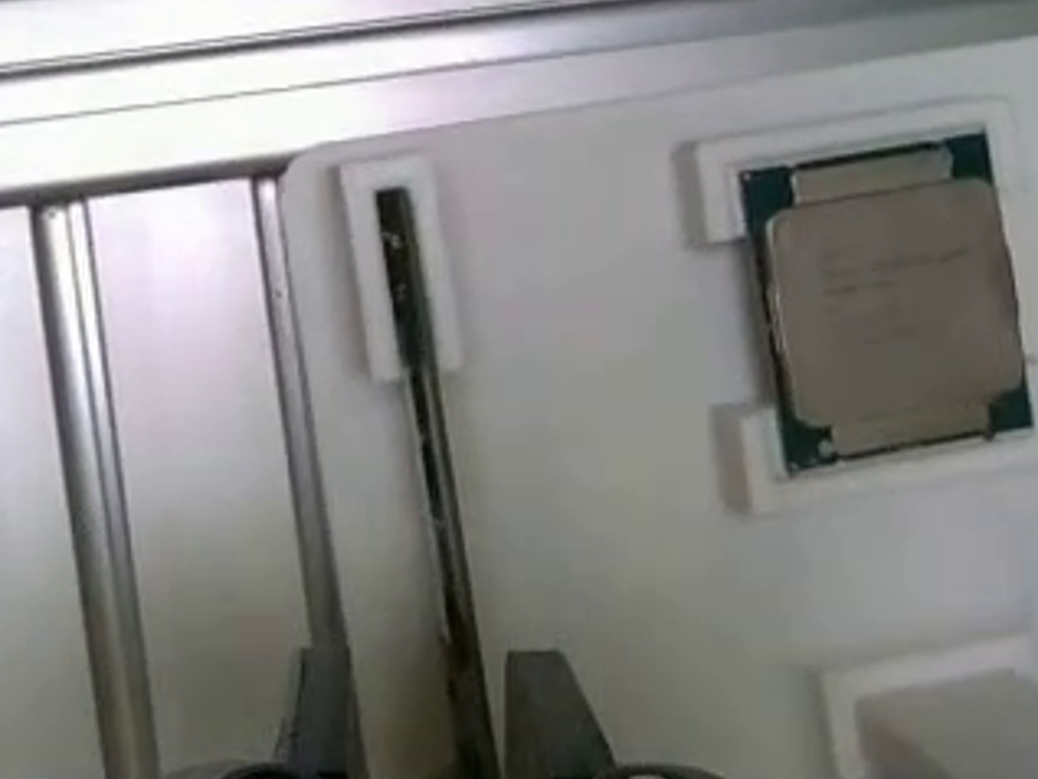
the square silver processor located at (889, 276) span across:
4.2 cm
